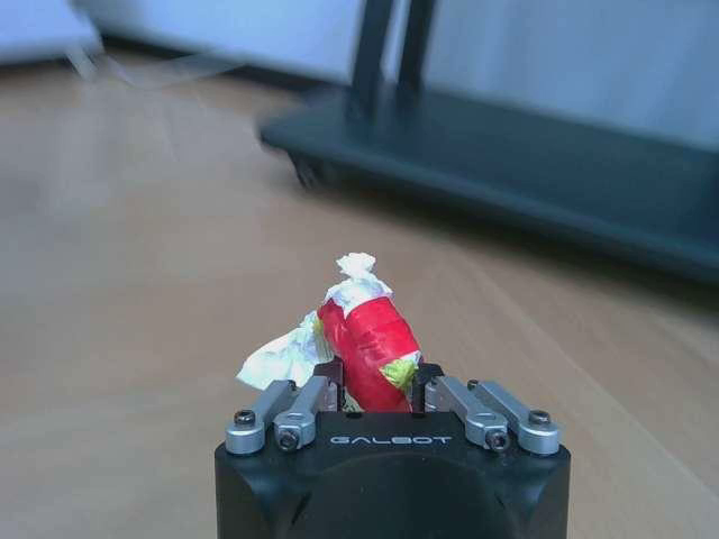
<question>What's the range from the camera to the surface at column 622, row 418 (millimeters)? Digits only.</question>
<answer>344</answer>
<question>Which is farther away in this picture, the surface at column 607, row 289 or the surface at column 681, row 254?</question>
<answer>surface at column 607, row 289</answer>
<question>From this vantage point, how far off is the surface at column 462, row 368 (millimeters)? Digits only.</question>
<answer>360</answer>
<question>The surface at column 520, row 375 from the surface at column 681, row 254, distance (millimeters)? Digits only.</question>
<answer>198</answer>
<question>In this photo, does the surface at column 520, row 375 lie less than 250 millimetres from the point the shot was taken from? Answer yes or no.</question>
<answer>no</answer>
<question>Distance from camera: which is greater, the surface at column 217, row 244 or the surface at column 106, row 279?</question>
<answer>surface at column 217, row 244</answer>
